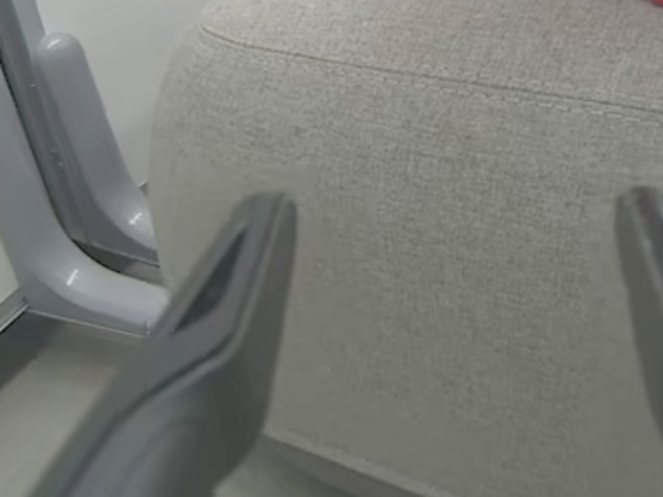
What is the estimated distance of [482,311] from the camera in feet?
1.122

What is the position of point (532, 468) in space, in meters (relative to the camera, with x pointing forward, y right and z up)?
(0.379, 0.090, -0.098)

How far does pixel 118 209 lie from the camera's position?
74.6 centimetres

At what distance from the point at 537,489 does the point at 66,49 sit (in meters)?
0.487

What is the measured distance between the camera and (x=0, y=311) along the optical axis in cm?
69.1

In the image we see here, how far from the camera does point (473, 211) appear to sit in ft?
1.063

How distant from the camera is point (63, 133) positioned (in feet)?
2.272

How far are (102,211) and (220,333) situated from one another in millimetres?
672

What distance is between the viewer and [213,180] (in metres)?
0.410

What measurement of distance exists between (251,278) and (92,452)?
2.5 cm

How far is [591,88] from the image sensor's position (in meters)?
0.297

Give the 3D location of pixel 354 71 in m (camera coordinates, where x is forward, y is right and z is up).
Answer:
(0.352, 0.010, 0.075)

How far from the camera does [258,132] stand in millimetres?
381

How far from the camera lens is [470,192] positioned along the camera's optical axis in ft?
1.059

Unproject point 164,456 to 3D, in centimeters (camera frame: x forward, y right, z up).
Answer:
(7.8, -1.4, -1.7)
